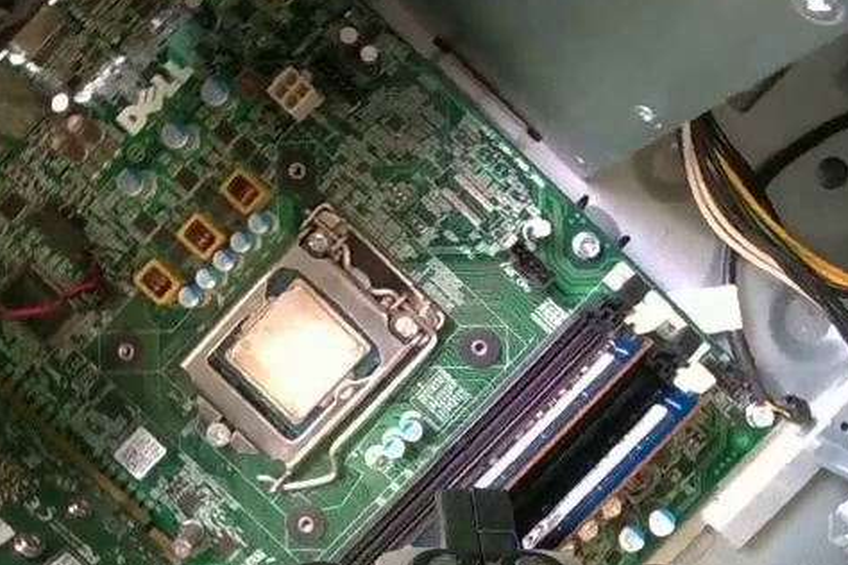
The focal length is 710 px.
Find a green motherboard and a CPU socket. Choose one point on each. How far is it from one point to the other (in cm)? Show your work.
Green motherboard: at (315, 247), depth ≈ 20.9 cm
CPU socket: at (328, 335), depth ≈ 20.6 cm
Gap across the image ≈ 2.6 cm
Depth gap = 20.9 − 20.6 = 0.3 cm
Distance = √(gap across the image² + depth gap²) = √(2.6² + 0.3²) = 2.6 cm
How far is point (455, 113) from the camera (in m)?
0.21
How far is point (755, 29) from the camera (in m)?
0.09
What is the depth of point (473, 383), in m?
0.21
